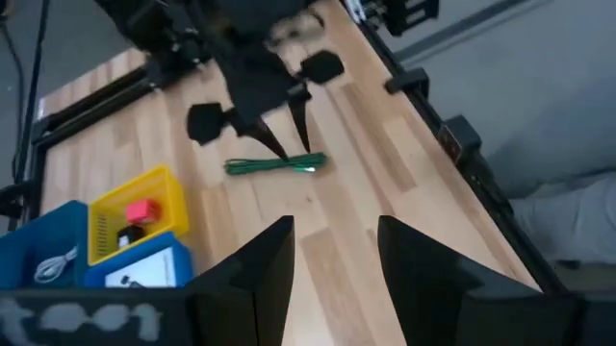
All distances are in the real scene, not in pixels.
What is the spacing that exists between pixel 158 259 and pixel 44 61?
334.1cm

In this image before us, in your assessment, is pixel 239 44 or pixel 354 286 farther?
pixel 354 286

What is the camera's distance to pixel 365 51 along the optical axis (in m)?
0.550

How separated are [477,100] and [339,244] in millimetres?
1312

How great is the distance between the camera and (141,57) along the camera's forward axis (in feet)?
2.424

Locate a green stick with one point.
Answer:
(277, 165)

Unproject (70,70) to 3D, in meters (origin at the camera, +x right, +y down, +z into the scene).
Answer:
(-1.980, -0.872, 2.547)

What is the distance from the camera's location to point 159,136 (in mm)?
616

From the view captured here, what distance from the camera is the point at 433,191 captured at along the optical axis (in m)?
0.414

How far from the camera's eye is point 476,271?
66 mm

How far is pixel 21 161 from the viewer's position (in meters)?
0.691

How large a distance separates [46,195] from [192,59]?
0.414m

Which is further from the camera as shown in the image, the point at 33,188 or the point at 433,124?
the point at 33,188

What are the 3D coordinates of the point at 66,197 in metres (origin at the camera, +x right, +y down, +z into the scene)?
(-0.489, 0.043, 0.620)

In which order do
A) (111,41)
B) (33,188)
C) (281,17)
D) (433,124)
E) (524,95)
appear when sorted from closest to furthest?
(281,17)
(433,124)
(33,188)
(524,95)
(111,41)

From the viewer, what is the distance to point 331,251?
16.58 inches

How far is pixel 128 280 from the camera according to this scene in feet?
1.474

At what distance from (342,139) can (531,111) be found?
1248 millimetres
